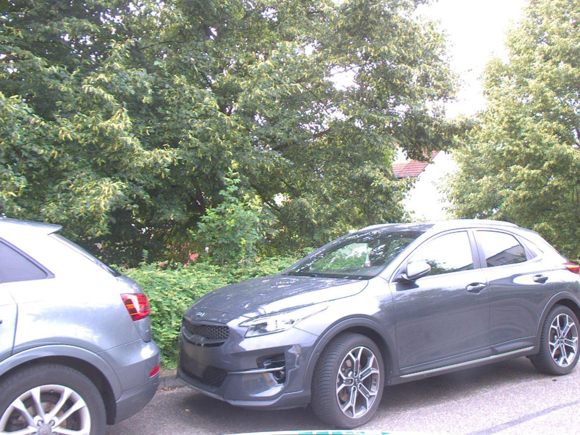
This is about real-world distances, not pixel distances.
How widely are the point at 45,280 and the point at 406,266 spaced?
107 inches

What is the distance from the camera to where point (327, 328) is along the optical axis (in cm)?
414

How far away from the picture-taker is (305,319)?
4.16 metres

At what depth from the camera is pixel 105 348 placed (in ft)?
11.2

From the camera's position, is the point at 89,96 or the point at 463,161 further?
the point at 463,161

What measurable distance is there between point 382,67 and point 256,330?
554 cm

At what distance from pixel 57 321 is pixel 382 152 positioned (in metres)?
9.28

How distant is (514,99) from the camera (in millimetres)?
17340

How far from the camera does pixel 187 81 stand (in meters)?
7.63

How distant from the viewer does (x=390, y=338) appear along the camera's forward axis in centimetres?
447

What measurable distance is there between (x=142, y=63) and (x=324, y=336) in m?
6.75

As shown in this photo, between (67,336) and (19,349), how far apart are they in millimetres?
264

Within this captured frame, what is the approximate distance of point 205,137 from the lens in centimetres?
811

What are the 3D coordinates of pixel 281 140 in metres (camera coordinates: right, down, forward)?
(-0.12, -1.17, 9.26)

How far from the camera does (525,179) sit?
52.2ft

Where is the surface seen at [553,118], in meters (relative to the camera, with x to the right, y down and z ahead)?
(7.54, -2.70, 16.46)

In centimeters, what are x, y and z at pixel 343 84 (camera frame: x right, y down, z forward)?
(91, -217, 997)

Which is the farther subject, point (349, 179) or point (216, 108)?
point (349, 179)

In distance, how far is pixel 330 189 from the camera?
31.9ft

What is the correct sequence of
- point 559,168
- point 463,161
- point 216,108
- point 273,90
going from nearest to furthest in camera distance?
1. point 273,90
2. point 216,108
3. point 559,168
4. point 463,161

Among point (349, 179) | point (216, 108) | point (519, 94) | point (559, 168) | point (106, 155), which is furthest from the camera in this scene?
point (519, 94)

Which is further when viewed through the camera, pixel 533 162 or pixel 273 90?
pixel 533 162

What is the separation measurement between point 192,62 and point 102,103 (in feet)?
6.36
